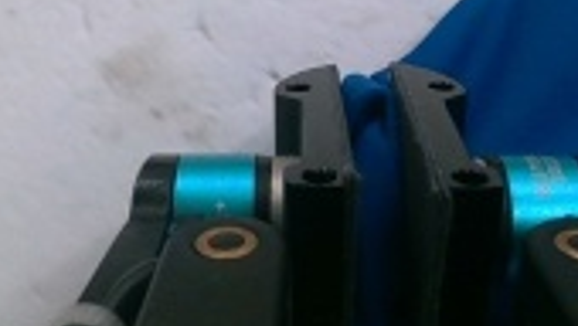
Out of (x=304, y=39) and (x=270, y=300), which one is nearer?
(x=270, y=300)

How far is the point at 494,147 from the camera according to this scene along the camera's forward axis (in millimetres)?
114

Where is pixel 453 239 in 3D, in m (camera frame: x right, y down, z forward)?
(0.018, 0.008, 0.081)

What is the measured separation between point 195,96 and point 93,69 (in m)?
0.019

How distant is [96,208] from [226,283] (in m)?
0.056

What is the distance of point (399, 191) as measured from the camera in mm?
97

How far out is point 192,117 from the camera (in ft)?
0.414

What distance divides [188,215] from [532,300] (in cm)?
3.8

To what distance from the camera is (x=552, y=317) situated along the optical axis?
0.068m

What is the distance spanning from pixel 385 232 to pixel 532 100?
0.039 m

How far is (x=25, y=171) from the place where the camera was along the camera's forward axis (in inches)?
4.73

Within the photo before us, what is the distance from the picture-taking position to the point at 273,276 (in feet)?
0.227

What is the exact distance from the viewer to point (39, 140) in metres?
0.123

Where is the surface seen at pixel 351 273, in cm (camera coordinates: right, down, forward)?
(0.7, 1.2, 8.4)

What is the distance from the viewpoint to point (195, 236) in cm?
7.5

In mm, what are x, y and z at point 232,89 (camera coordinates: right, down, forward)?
(-10, -13, 129)

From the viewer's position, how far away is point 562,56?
12.2 centimetres

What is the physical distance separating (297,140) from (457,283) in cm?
2.7
